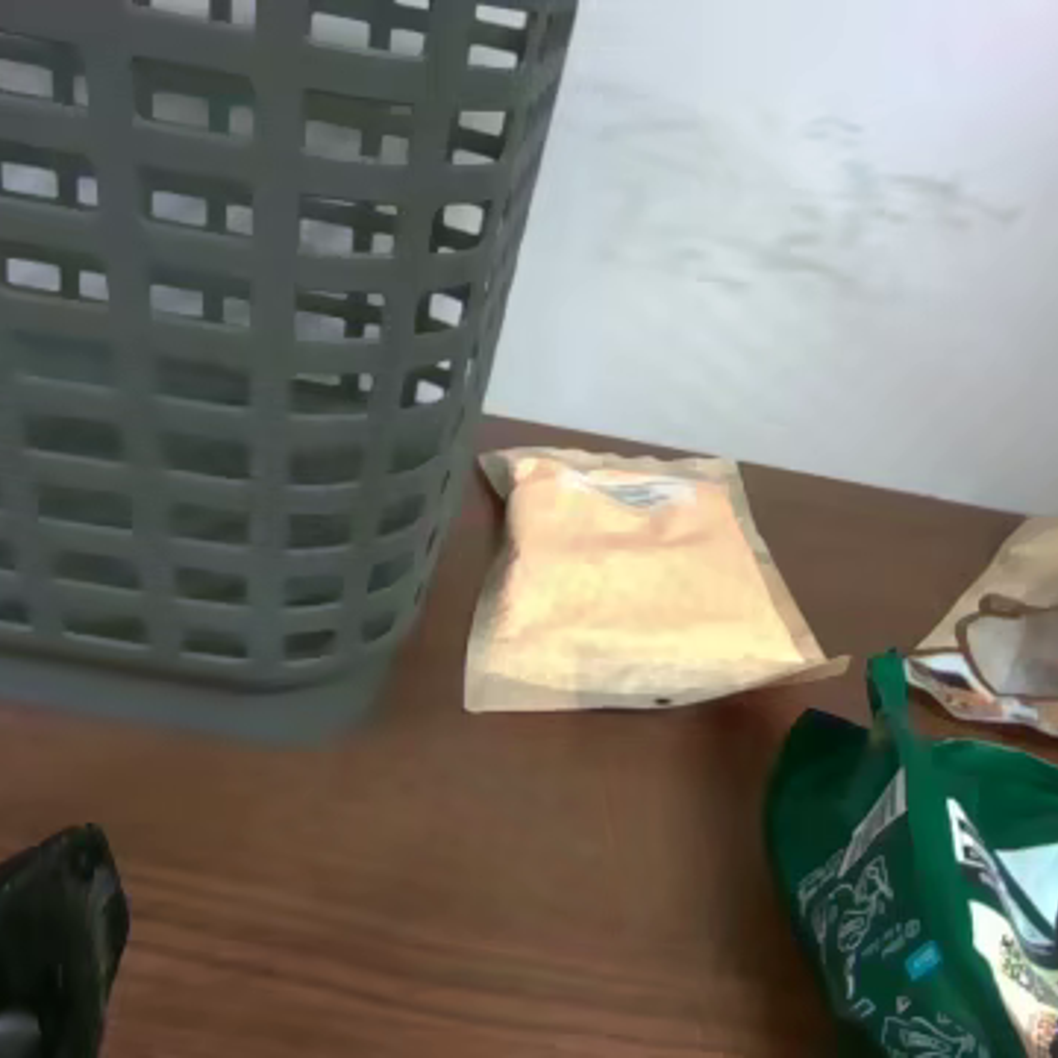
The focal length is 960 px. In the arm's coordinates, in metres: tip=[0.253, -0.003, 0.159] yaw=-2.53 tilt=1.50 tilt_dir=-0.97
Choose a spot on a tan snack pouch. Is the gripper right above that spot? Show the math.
Tan snack pouch: at (639, 615)
Where the gripper would land: below the picture
Error right in the picture ≈ 0.047 m
Error up in the picture ≈ 0.287 m
Picture right, in the arm's axes = (cos(yaw), sin(yaw)) = (cos(-2.53), sin(-2.53)) = (-0.819, -0.574)
Picture up, in the arm's axes = (-sin(yaw), cos(yaw)) = (0.574, -0.819)
Move = error right · picture right + error up · picture up = 0.047 · (-0.819, -0.574) + 0.287 · (0.574, -0.819) = (0.126, -0.262) m
Goal = tip + move = (0.253, -0.003) + (0.126, -0.262) = (0.379, -0.265) m
Distance to move = √(0.126² + (-0.262)²) = 0.291 m
Lined up (within 0.02 m)? 0.291 ≥ 0.02, so no
